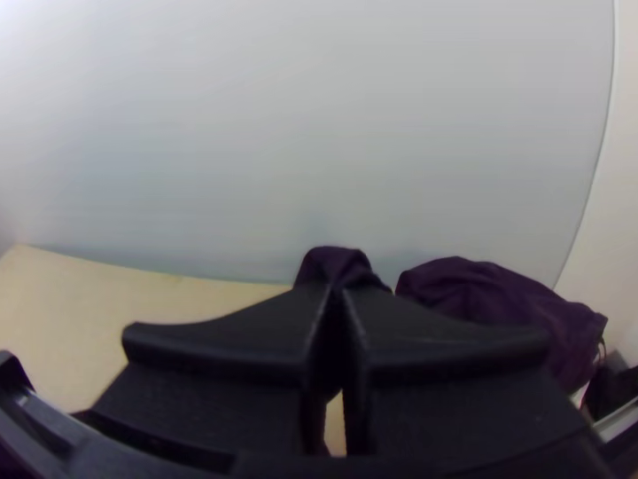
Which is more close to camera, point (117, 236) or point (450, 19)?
point (450, 19)
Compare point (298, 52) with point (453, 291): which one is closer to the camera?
point (453, 291)
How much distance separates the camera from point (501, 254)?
~0.576 m
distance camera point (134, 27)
~0.338 m
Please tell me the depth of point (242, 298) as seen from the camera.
~0.492 m
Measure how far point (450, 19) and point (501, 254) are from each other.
~0.482 m
